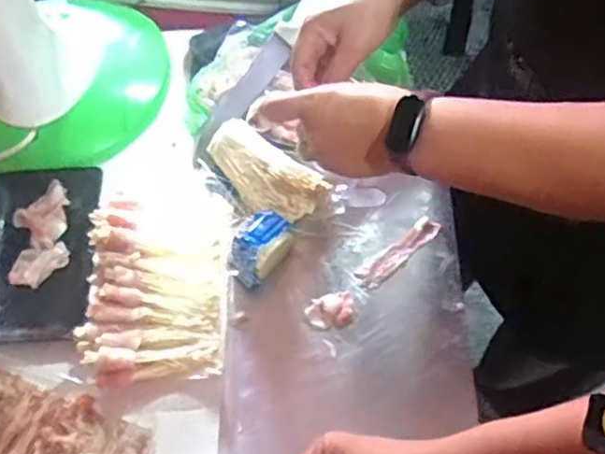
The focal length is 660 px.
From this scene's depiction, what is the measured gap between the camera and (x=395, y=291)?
654 millimetres

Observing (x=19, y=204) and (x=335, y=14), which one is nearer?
(x=335, y=14)

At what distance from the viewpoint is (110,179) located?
0.718m

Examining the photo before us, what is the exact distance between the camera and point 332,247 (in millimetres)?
687

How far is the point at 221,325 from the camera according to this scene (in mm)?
634

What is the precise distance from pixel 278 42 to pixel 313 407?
419mm

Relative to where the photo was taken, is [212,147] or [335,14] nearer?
[335,14]

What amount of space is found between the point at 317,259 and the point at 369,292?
0.208ft

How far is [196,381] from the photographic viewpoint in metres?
0.612

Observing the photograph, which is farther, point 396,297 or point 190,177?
point 190,177

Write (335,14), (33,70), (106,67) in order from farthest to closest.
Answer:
(106,67), (33,70), (335,14)

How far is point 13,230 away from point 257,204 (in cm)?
26.5

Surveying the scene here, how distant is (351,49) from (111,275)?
0.988 feet

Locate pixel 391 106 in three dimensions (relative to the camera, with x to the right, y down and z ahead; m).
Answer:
(0.067, -0.091, 0.508)

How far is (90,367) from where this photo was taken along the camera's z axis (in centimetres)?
57.9

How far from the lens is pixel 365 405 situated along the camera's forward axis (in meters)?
0.614

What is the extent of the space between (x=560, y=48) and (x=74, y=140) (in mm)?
518

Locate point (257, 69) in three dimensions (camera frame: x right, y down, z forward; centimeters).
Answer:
(-5.2, -18.2, 77.1)

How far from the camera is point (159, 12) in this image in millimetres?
882

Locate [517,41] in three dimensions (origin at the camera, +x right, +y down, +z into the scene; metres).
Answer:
(0.204, -0.176, 0.651)

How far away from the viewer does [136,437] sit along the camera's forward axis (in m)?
0.583

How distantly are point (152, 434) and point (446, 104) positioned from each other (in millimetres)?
378

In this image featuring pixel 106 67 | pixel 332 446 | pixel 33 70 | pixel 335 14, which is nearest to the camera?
pixel 332 446
